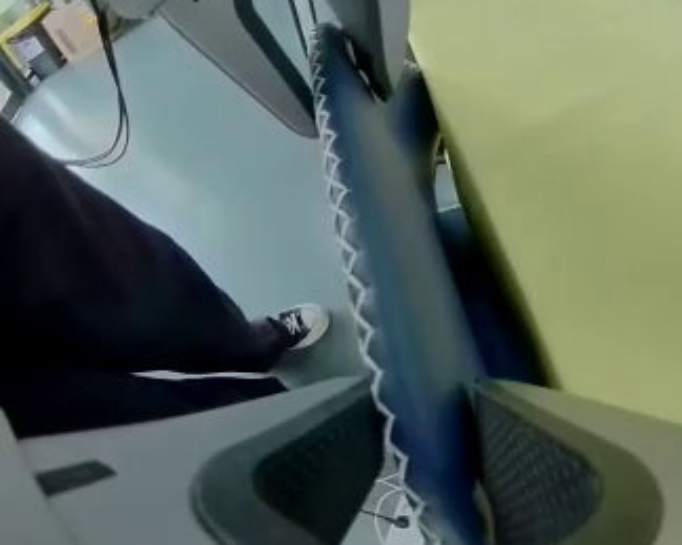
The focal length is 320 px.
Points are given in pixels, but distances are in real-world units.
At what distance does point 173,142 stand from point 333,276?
108.6cm

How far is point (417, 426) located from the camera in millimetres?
102

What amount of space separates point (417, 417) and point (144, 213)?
152.3cm

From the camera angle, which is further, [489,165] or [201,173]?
[201,173]

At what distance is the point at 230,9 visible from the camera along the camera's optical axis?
105 mm

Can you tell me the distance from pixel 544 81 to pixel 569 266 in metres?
0.196

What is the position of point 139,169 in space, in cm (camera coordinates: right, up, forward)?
(-98.4, 45.1, 143.4)

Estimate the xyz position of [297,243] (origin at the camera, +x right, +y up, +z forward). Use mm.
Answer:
(-149, 99, 1114)

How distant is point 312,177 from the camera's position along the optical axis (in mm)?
1181

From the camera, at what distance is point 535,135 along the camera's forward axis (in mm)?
212

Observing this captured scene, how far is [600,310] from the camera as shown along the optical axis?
0.163 m

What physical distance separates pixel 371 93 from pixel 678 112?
341 mm

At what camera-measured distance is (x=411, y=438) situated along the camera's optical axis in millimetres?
102

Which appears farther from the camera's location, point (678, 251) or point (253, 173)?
point (253, 173)

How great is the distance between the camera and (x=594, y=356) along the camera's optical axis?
0.516ft

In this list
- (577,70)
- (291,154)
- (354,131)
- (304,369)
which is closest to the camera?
(354,131)

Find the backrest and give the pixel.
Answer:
[386,253]

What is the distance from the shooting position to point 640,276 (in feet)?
0.527
